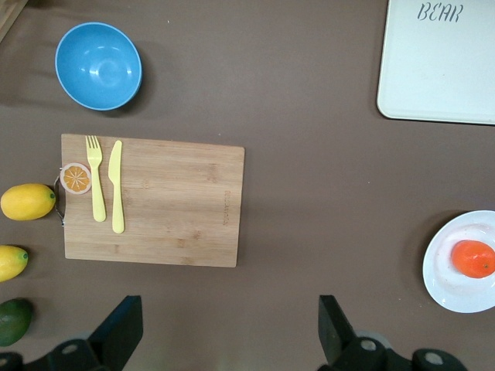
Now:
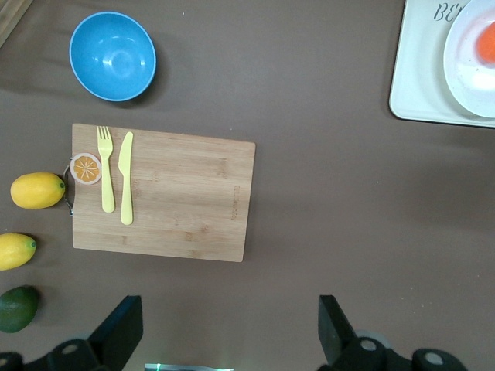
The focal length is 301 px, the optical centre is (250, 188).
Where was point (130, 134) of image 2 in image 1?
[119, 142]
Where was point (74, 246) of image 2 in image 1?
[66, 256]
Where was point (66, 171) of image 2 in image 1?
[57, 181]
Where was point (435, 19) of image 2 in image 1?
[419, 19]
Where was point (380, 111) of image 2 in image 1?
[369, 111]
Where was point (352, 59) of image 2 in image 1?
[338, 61]
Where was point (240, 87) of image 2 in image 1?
[227, 92]
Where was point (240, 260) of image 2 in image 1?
[233, 265]
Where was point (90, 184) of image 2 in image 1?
[81, 193]
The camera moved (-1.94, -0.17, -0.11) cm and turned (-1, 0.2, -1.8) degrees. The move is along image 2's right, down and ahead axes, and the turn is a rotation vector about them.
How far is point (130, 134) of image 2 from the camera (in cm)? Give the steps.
Same point in image 1: (119, 142)
Lens distortion: small
Without the rotation = (119, 142) rotated by (1, -0.2, 1.8) degrees = (119, 132)
Shift in x = 119 − 130 = -11 px
Pixels from centre = 119 − 250 = -131 px
Depth = (focal length × move right − pixels from centre × move ahead) ÷ shift = (301 × (-1.94) − (-131) × (-0.11)) ÷ (-11) = (-583.94 − 14.41) ÷ (-11) = -598.35 ÷ (-11) = 54.4 cm
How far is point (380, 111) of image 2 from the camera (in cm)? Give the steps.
Same point in image 1: (369, 111)
Lens distortion: small
Without the rotation = (369, 111) rotated by (1, -0.2, 1.8) degrees = (371, 109)
Shift in x = 371 − 380 = -9 px, too small to triangulate
Depth ≈ 56.9 cm
